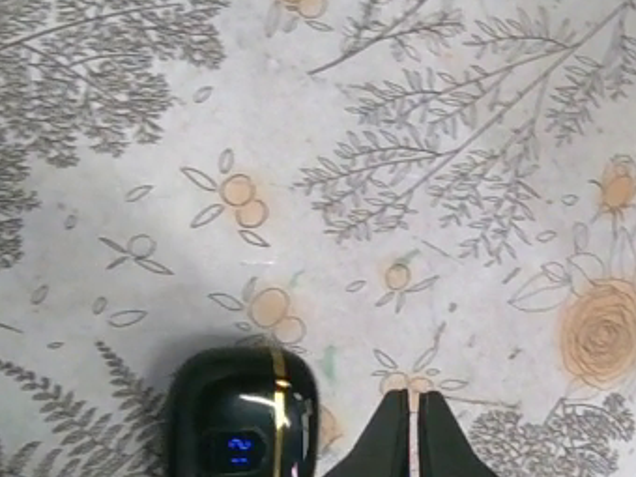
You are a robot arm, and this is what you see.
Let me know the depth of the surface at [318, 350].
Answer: ~25.7 centimeters
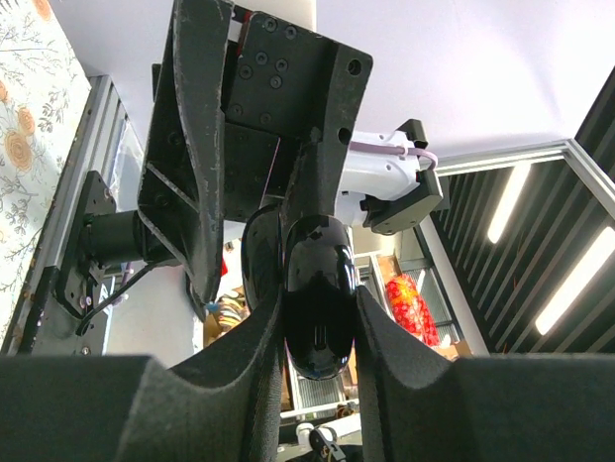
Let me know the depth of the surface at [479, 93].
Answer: ~82.3 centimeters
